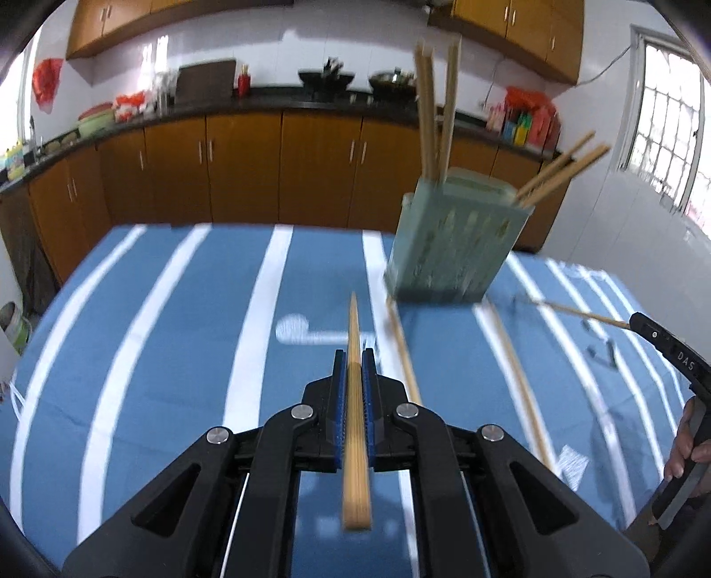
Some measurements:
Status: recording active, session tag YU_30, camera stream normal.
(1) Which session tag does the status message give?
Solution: The session tag is YU_30.
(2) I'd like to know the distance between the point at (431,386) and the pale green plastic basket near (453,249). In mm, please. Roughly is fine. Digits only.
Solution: 138
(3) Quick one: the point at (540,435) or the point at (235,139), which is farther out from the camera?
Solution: point at (235,139)
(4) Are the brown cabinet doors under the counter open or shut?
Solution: Shut
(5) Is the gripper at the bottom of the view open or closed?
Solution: The gripper is closed around a wooden stick.
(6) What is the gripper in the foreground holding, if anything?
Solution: A thin wooden stick
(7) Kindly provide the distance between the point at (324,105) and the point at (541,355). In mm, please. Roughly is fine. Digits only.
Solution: 1286
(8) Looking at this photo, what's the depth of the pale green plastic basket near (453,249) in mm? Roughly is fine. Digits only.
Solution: 270
